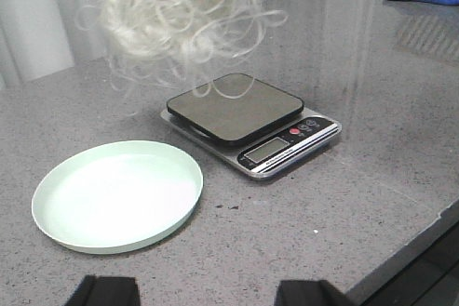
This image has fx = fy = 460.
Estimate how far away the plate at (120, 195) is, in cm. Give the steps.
True size ≈ 17.8 cm
Edges: (34, 218), (202, 176)
Apparent size = √((202 - 34)² + (218 - 176)²) = 173 px
Depth = focal length × true size / apparent size = 460 × 17.8 / 173 = 47.3 cm
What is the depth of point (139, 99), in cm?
69.6
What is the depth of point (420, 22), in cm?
84.4
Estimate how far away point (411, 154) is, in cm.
53.2
